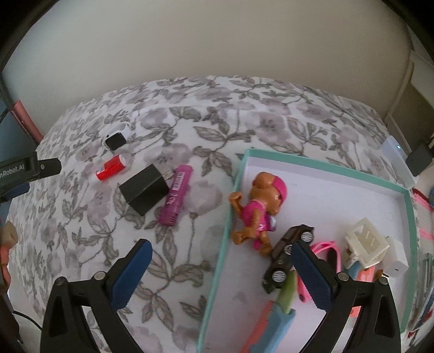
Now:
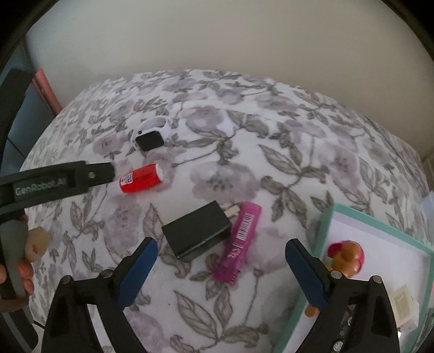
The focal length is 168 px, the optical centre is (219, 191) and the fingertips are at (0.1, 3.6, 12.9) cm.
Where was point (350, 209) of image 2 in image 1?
[264, 152]
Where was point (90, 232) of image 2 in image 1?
[77, 216]
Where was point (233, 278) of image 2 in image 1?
[172, 219]
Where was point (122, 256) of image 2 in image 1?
[99, 225]
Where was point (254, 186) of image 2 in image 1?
[188, 155]
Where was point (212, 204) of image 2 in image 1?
[150, 166]
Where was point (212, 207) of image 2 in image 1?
[150, 168]
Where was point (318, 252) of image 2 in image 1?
[236, 189]
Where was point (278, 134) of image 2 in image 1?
[208, 115]
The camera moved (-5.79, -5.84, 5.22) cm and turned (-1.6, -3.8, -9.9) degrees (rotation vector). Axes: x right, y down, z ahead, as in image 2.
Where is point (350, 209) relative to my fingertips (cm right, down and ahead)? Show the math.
Same point in image 1: (264, 152)
Lens distortion: too large to triangulate
Depth by eye ≈ 12.9 cm
Right of the camera ≈ 13.0 cm
Down from the camera ≈ 1.8 cm
Offset = (right, down, depth) − fingertips = (13.0, 1.8, 12.9) − (0.1, 3.6, 12.9) = (12.9, -1.8, 0.0) cm
Between the fingers? no
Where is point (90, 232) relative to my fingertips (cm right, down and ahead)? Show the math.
Same point in image 1: (77, 216)
Lens distortion: too large to triangulate
Depth by eye ≈ 16.7 cm
Right of the camera ≈ -17.0 cm
Down from the camera ≈ 5.5 cm
Offset = (right, down, depth) − fingertips = (-17.0, 5.5, 16.7) − (0.1, 3.6, 12.9) = (-17.1, 1.9, 3.8) cm
Between the fingers? no
